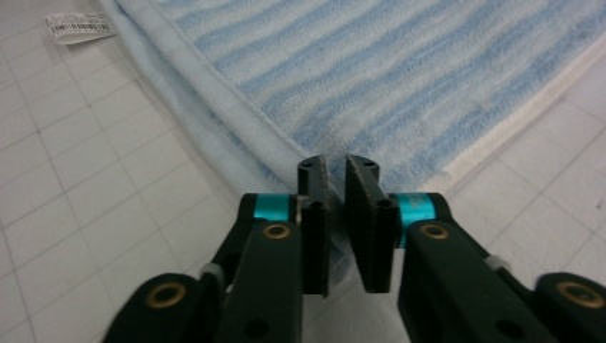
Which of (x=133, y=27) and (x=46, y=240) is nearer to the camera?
(x=46, y=240)

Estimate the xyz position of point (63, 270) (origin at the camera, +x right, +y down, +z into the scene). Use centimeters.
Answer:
(-8.4, 3.5, 10.9)

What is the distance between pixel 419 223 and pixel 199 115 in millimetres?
107

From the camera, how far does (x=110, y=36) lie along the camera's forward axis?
169 mm

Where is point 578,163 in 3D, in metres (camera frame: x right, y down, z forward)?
(0.106, -0.003, 0.119)

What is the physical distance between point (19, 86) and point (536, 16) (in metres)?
0.27

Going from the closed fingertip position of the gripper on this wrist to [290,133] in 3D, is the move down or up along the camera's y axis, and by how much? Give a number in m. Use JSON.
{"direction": "up", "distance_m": 0.022}

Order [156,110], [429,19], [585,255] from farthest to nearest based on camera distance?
1. [429,19]
2. [156,110]
3. [585,255]

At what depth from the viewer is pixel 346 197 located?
0.09m

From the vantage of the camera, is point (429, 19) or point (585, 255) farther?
point (429, 19)

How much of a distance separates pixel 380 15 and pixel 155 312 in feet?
0.56

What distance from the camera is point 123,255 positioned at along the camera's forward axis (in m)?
0.11

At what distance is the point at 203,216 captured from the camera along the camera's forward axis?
0.381 feet

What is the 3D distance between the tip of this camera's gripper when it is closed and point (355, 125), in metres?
0.04

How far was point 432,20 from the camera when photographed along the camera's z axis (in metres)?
0.16

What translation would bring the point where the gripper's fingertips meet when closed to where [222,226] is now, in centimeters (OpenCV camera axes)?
(-3.8, 1.4, 0.1)

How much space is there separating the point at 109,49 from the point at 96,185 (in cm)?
8.3

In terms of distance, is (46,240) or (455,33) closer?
(46,240)

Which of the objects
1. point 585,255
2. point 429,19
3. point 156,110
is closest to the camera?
point 585,255

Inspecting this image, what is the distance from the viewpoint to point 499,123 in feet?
0.42

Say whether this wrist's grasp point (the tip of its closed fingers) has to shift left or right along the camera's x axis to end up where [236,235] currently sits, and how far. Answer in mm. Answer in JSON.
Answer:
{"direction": "left", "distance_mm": 24}

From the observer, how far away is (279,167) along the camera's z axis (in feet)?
0.35

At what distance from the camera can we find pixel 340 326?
0.10m

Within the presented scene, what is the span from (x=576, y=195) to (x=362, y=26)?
0.12 meters

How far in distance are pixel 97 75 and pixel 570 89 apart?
22.3cm

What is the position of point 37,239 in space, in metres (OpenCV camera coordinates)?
(-0.099, 0.025, 0.115)

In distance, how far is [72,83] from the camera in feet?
0.50
